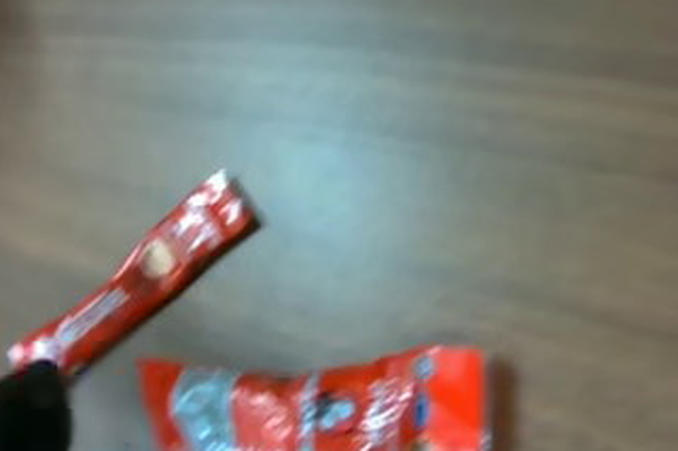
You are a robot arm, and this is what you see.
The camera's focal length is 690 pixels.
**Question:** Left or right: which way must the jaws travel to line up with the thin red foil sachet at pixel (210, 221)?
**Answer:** For the thin red foil sachet at pixel (210, 221), it's left.

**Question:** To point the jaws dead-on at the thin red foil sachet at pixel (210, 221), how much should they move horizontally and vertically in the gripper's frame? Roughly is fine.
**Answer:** The sideways and vertical offset from the gripper's axis to the thin red foil sachet at pixel (210, 221) is 4 inches left and 4 inches down.

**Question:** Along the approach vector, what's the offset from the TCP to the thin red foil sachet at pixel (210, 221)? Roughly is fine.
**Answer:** About 9 inches, forward only.

